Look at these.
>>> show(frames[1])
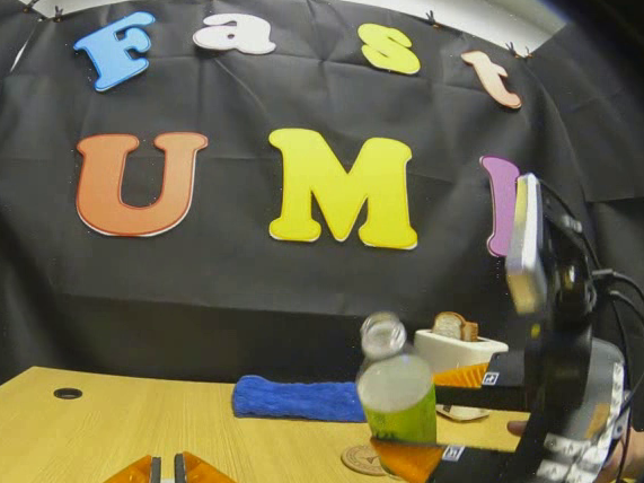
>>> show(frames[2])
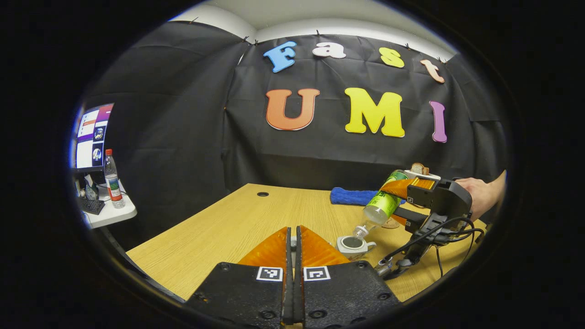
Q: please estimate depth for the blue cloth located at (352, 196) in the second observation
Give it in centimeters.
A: ~60.3 cm
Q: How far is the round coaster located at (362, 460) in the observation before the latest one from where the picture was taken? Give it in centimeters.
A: ~39.9 cm
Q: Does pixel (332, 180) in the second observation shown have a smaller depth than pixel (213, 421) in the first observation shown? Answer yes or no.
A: no
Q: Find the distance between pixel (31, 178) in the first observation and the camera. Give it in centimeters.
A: ~66.6 cm
